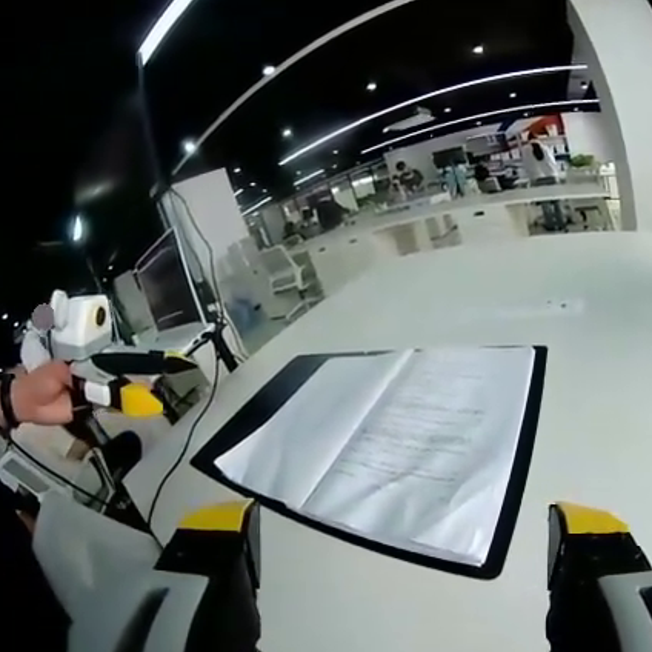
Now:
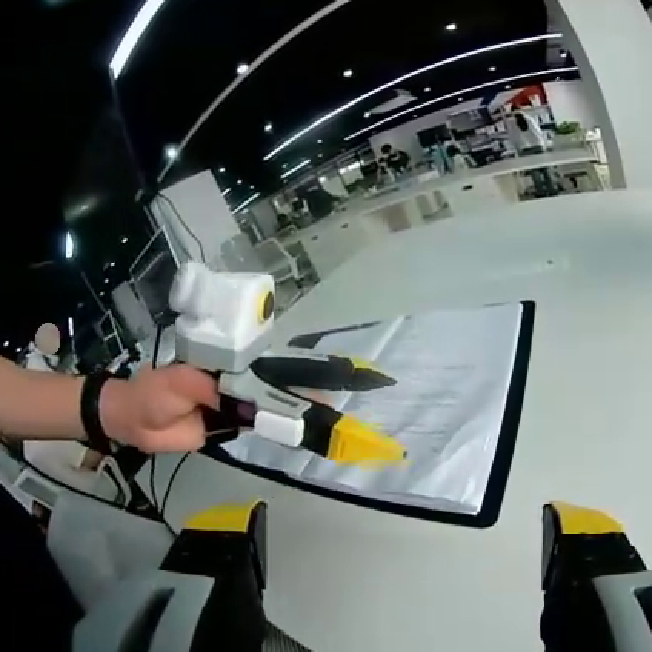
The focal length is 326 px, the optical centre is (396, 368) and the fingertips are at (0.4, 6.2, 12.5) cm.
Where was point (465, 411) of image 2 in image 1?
[474, 460]
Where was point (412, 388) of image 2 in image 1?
[421, 429]
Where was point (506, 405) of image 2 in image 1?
[515, 457]
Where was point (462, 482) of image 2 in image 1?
[468, 534]
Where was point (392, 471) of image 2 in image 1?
[398, 516]
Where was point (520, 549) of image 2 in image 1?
[523, 603]
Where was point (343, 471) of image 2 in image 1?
[347, 510]
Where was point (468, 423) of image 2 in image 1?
[476, 474]
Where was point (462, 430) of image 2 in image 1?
[470, 480]
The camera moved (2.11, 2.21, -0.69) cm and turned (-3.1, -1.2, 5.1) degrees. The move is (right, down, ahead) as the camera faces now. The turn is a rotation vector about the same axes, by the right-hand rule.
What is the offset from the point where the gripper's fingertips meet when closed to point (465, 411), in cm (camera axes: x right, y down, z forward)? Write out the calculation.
Same point in image 1: (474, 460)
Lens distortion: too large to triangulate
Depth by eye ≈ 29.2 cm
Right of the camera ≈ 6.3 cm
Down from the camera ≈ 4.0 cm
Offset = (right, down, depth) - fingertips = (6.3, 4.0, 29.2) - (0.4, 6.2, 12.5) = (5.9, -2.2, 16.7) cm
Is that point where the fingertips would close? no
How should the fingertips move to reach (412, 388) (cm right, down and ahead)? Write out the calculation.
Same point in image 1: (421, 429)
Lens distortion: small
Corrected for the turn = (421, 429) rotated by (3.1, 1.2, -5.1) degrees = (432, 408)
Parallax in x = 432 - 412 = 20 px
Pixels from centre = 432 - 396 = 36 px
Depth = (focal length × move right - pixels from centre × move ahead) / parallax = (326 × 2.11 - 36 × (-0.69)) / 20 = (687.86 - (-24.84)) / 20 = 712.7 / 20 = 35.6 cm
Right of the camera = (x - centre x) × depth / focal length = (412 - 396) × 35.6 / 326 = 1.7 cm
Down from the camera = (y - centre y) × depth / focal length = (388 - 368) × 35.6 / 326 = 2.2 cm
Offset = (right, down, depth) - fingertips = (1.7, 2.2, 35.6) - (0.4, 6.2, 12.5) = (1.3, -4.0, 23.1) cm
Is that point where the fingertips would close? no
